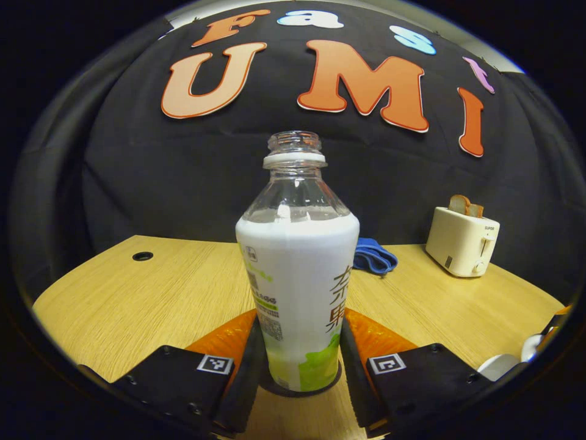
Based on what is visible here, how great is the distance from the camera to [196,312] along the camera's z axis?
233 mm

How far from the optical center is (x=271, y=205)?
0.081 meters

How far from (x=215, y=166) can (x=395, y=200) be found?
1.576 ft

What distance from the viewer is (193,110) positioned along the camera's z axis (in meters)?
0.376

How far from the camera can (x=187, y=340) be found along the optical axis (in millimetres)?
173

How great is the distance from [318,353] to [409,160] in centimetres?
53.0

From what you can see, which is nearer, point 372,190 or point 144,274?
point 144,274

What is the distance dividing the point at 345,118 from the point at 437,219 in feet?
1.337

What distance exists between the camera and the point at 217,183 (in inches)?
17.99

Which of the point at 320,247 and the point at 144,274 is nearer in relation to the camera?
the point at 320,247

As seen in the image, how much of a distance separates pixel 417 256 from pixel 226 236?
1.782ft

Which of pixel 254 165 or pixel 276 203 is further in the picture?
pixel 254 165

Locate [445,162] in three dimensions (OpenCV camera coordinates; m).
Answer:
(0.458, -0.203, 0.434)

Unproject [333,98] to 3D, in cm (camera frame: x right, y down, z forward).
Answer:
(9.7, -34.4, 39.1)

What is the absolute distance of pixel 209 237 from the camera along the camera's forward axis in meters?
0.512

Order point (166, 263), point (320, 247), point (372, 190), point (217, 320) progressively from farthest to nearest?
point (372, 190) > point (166, 263) > point (217, 320) > point (320, 247)

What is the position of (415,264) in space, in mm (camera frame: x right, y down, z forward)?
(312, 128, 413)

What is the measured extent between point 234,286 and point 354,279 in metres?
0.230

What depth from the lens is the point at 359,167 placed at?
0.462 m

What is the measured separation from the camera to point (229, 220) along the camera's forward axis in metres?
0.499

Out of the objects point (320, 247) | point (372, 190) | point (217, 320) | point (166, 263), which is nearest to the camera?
point (320, 247)

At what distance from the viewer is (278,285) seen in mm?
81

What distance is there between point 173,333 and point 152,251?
31.5 cm
